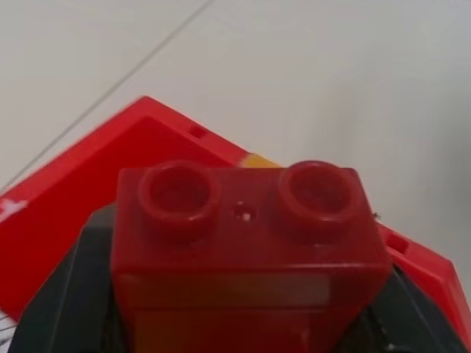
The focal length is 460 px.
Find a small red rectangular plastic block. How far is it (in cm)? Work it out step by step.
Location: (244, 268)
Edges: (114, 286), (383, 282)
Span in pixels = √((383 - 114)² + (286 - 282)²) = 269 px
Physical span ≈ 3.7 cm
Depth = focal length × physical span / span in pixels = 460 × 3.7 / 269 = 6.3 cm
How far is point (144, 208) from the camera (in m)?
0.061
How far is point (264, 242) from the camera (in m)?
0.062
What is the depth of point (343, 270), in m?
0.060
